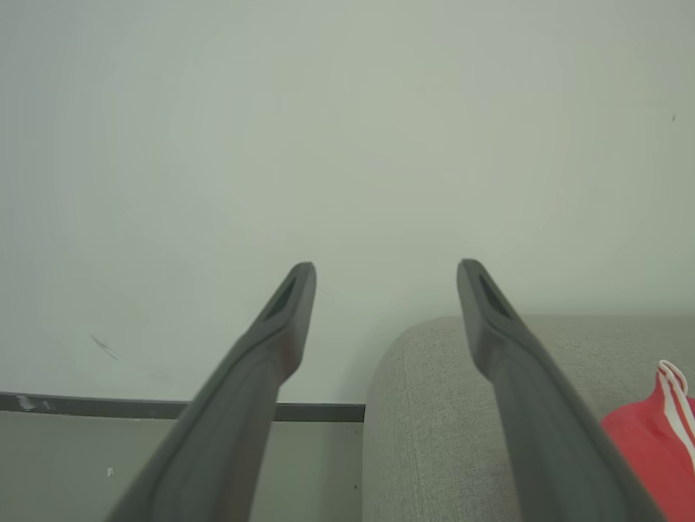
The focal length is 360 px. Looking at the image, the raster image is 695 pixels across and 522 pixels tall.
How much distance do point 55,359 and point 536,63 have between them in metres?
0.865

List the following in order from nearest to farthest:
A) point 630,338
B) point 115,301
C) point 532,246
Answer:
point 630,338 < point 532,246 < point 115,301

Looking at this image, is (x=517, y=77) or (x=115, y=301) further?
(x=115, y=301)

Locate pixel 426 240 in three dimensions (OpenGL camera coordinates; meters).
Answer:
(0.112, 0.030, -0.500)

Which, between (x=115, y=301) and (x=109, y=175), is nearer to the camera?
(x=109, y=175)

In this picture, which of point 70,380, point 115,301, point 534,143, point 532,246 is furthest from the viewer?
point 70,380

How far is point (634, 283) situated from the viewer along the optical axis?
516 mm

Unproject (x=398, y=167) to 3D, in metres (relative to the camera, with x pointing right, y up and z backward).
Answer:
(0.065, 0.119, -0.454)

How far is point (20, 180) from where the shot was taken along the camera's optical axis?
487 mm

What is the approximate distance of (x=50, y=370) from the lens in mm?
654

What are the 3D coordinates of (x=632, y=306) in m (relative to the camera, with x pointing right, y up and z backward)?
(0.448, -0.071, -0.534)

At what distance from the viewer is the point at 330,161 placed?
455mm

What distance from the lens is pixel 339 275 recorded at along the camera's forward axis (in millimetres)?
536

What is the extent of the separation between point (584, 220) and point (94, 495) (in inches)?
33.18

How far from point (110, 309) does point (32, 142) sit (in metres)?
0.259

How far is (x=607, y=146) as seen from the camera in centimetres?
42.4

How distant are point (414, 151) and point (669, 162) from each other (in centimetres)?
33.0

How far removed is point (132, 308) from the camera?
1.903 ft

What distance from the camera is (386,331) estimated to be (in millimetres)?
583

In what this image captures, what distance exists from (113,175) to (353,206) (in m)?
0.316

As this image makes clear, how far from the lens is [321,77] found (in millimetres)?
409

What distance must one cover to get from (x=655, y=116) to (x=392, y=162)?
1.057ft

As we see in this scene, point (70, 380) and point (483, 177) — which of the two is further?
point (70, 380)
